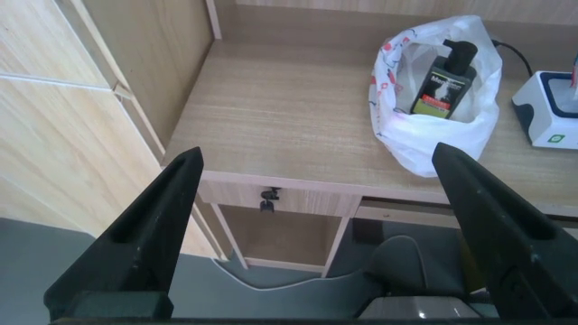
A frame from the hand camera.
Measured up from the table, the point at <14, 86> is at 89mm.
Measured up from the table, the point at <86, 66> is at 142mm.
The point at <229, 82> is 0mm above the table.
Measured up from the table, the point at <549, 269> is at 307mm.
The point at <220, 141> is 0mm above the table.
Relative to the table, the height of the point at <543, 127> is 37mm.
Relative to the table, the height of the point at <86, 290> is 306mm.
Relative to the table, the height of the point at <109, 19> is 179mm.
